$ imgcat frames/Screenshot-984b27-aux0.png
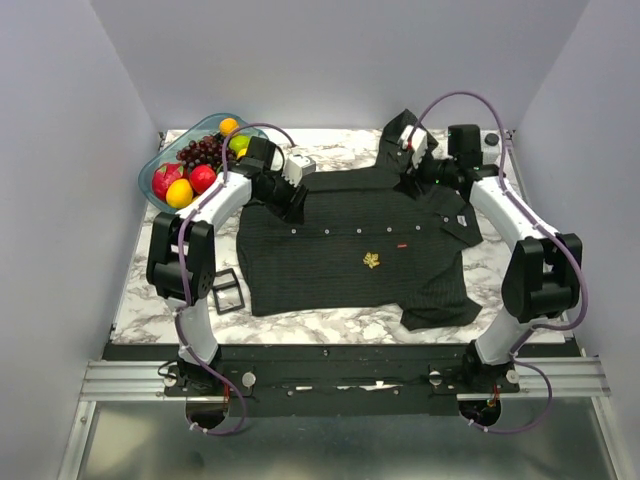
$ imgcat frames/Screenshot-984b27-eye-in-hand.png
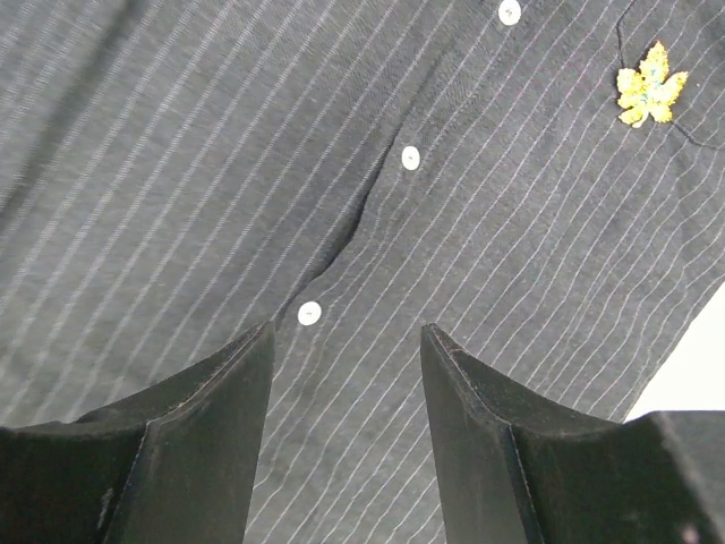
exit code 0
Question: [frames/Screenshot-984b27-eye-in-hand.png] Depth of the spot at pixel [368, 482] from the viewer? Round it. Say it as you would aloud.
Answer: twenty-five centimetres

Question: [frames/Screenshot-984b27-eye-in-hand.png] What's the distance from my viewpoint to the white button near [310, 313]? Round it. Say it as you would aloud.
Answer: twenty-two centimetres

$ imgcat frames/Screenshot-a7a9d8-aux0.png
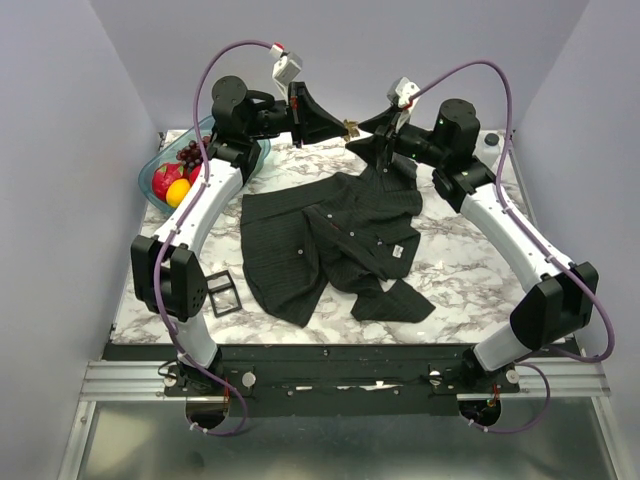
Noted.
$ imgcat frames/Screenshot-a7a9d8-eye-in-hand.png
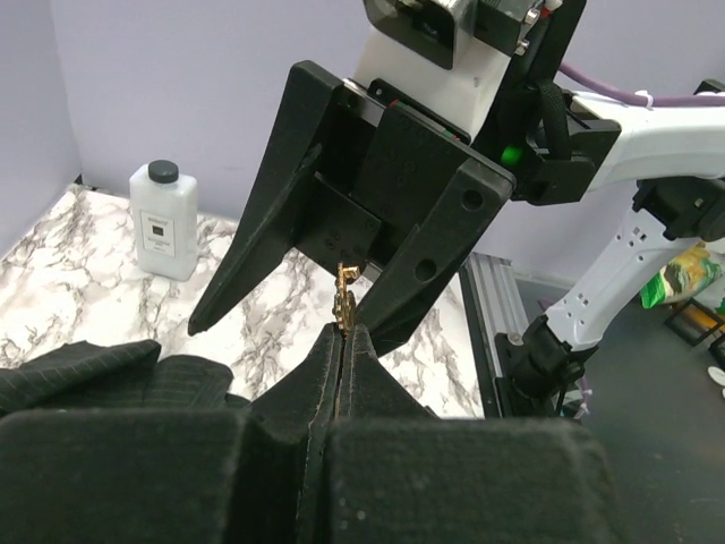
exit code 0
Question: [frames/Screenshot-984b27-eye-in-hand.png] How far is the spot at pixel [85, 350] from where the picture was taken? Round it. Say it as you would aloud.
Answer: twenty centimetres

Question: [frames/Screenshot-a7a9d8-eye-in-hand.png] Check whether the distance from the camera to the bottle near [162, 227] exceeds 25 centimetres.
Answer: yes

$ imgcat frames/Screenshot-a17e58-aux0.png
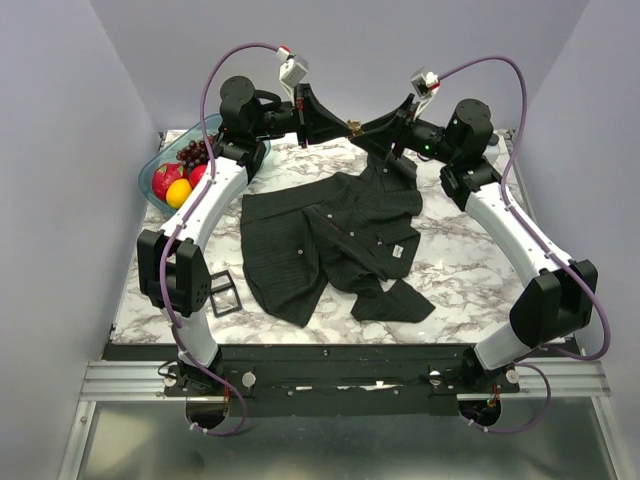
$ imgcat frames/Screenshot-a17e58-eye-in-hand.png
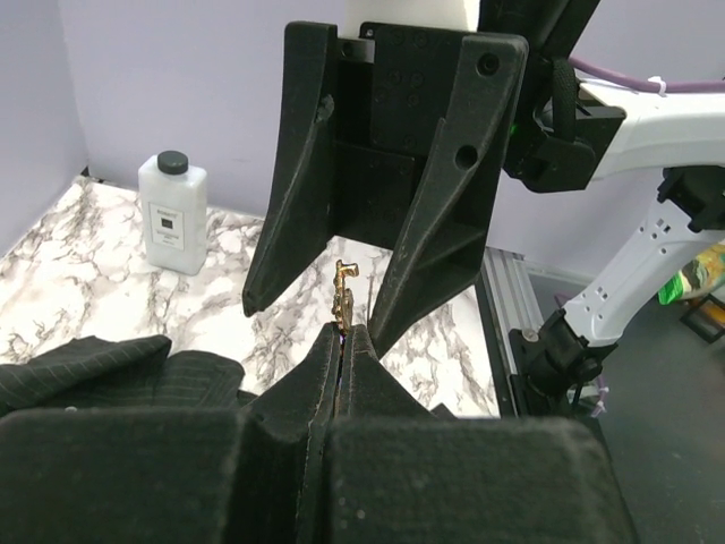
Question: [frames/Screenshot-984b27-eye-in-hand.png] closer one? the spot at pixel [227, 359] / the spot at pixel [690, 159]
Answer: the spot at pixel [227, 359]

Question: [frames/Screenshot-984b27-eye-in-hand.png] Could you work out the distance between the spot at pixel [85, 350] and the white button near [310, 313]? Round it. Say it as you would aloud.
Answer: eleven centimetres

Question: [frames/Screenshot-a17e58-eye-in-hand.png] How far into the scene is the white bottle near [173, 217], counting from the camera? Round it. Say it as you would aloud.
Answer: fifty-eight centimetres

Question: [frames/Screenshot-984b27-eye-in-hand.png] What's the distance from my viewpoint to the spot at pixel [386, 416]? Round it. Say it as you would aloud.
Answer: twenty-five centimetres

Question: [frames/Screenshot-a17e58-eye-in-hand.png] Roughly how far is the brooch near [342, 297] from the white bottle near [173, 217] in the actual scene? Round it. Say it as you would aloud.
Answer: fifty centimetres

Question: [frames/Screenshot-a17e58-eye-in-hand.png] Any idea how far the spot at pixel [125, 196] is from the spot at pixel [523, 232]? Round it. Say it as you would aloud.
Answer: seventy-two centimetres

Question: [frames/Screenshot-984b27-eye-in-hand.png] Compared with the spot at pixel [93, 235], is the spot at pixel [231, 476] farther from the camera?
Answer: no

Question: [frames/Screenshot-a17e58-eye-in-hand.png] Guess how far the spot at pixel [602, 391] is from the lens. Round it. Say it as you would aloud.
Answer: sixty-nine centimetres

